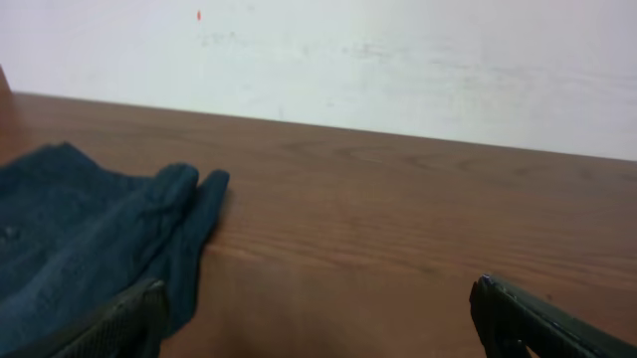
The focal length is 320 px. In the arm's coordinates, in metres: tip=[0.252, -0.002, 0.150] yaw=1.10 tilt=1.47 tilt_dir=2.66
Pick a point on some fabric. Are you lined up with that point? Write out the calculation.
Fabric: pixel (105, 229)
Going straight down, the gripper lands: below the image
Offset right in the image ≈ -0.150 m
Offset up in the image ≈ 0.123 m
Image right, in the arm's axes = (cos(yaw), sin(yaw)) = (cos(1.10), sin(1.10)) = (0.454, 0.891)
Image up, in the arm's axes = (-sin(yaw), cos(yaw)) = (-0.891, 0.454)
Move = offset right × image right + offset up × image up = -0.150 × (0.454, 0.891) + 0.123 × (-0.891, 0.454) = (-0.178, -0.078) m
New position = tip + move = (0.252, -0.002) + (-0.178, -0.078) = (0.074, -0.080) m
Length of the move = √((-0.178)² + (-0.078)²) = 0.194 m
Lined up (within 0.02 m)? 0.194 ≥ 0.02, so no
